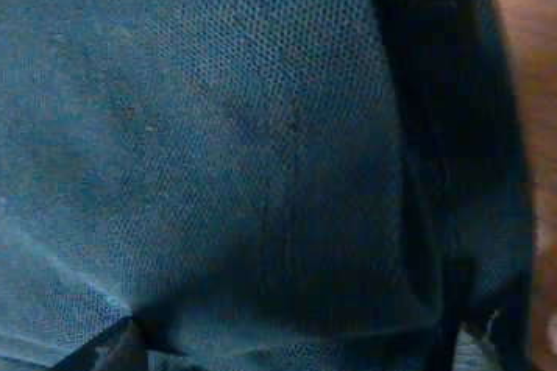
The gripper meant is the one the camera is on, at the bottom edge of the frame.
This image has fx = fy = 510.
> What advance is still needed to bring the fingertips level with the garment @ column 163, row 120? Report lengths in mm. Just the number.
19
> Determine the vertical component, in the gripper camera image, of the garment's offset from the gripper's pointing line. Report lengths in mm. Just the number. Positive means up.
+41
> Is the garment located at the right of the gripper, in this picture?
nope
